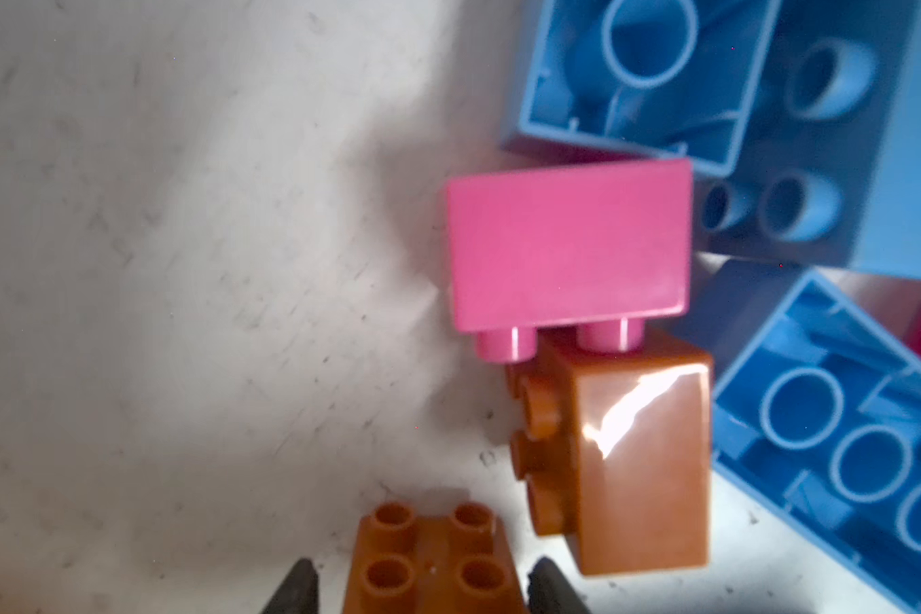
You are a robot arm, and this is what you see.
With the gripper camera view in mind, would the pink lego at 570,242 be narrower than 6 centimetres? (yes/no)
Yes.
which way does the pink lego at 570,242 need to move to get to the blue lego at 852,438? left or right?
Right.
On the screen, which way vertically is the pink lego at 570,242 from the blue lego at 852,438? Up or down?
Up.
